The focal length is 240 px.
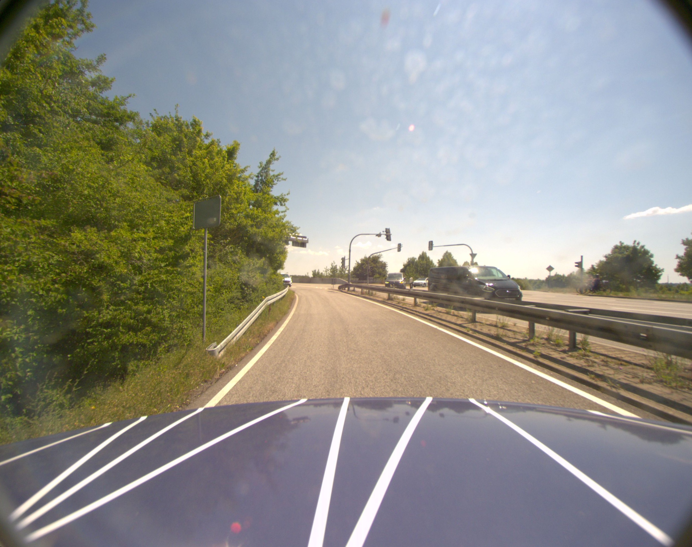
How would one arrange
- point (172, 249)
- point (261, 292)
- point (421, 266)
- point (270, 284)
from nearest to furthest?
point (172, 249) < point (261, 292) < point (270, 284) < point (421, 266)

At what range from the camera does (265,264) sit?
13927mm

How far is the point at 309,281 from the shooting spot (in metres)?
51.7

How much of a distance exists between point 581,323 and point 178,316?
7422mm

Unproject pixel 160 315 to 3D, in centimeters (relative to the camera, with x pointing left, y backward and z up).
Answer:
(339, -440, -71)

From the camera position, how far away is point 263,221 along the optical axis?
1349cm

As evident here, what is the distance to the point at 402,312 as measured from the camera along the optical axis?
10.2m

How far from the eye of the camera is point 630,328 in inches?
155

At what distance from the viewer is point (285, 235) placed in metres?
14.3

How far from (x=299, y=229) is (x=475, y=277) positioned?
36.8 ft

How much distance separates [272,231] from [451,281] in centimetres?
1066

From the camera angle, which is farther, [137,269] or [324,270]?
[324,270]

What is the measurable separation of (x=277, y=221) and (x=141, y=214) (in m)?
11.1

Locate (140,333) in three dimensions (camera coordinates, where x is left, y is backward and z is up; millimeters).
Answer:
(3494, -4099, -973)

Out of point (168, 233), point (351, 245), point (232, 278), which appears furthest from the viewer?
point (351, 245)

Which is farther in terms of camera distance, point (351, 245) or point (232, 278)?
point (351, 245)

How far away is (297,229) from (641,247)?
1990 inches

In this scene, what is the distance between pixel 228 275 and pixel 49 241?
5528mm

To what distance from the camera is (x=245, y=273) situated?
1101 cm

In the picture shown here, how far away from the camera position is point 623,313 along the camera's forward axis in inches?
387

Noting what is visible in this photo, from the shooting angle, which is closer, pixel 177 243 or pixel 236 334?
pixel 177 243

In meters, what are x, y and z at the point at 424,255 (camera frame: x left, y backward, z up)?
(-18.81, -59.31, 5.00)

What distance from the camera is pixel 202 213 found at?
17.5 feet
